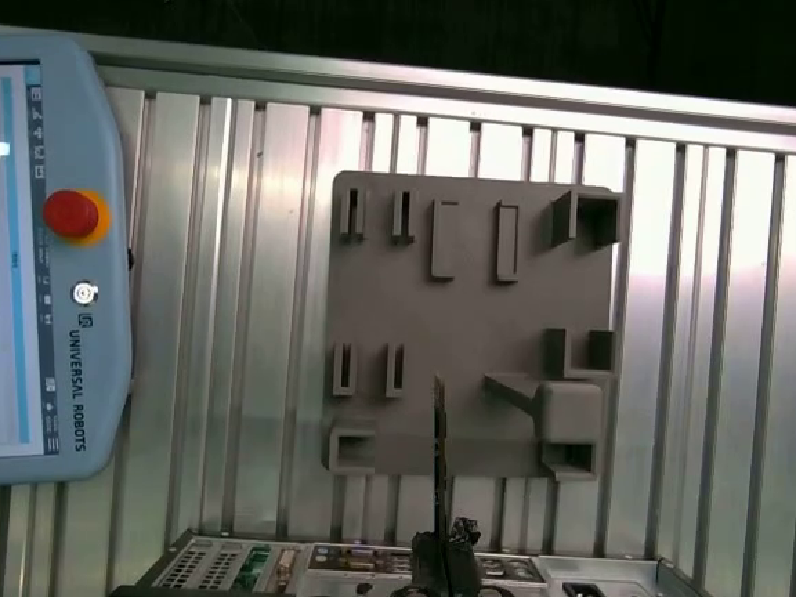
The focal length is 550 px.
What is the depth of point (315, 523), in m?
0.396
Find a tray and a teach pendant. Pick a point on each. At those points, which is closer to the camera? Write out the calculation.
Tray: at (477, 321), depth ≈ 39.7 cm
Teach pendant: at (49, 266), depth ≈ 35.4 cm
Comparison: 35.4 < 39.7
Closer to the camera: teach pendant
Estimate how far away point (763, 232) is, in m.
0.415
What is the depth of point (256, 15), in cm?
118.9
